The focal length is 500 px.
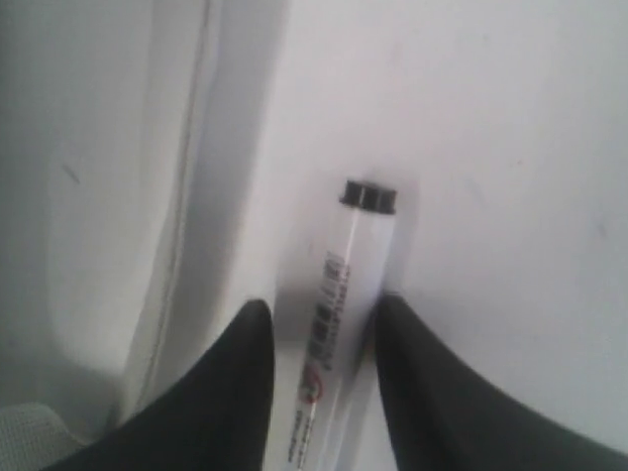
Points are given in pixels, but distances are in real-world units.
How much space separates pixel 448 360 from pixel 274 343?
0.162ft

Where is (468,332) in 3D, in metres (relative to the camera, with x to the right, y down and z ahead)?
(0.036, 0.023, 0.119)

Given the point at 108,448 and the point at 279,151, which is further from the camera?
the point at 279,151

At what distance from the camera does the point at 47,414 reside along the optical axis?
0.143m

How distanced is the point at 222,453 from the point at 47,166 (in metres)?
0.095

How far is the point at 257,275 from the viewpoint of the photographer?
12.5 centimetres

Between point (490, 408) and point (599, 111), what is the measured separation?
7.1cm

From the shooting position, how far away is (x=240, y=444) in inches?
3.24

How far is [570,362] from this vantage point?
116mm

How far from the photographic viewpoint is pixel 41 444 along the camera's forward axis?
0.139 m

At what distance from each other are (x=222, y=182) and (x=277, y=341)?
4.2 cm

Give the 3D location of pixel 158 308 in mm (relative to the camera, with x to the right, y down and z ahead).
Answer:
(-41, 19, 130)

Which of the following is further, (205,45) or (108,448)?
(205,45)

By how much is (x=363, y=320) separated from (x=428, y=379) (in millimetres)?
33

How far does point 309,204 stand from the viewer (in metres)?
0.119

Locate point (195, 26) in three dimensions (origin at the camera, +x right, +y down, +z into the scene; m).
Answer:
(-0.028, -0.050, 0.118)

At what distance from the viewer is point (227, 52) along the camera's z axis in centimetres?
11.7

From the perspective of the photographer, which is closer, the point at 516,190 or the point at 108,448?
the point at 108,448

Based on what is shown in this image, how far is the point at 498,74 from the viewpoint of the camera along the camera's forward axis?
0.357 feet

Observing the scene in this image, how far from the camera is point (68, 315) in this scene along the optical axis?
0.135m

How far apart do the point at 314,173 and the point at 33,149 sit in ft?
0.242
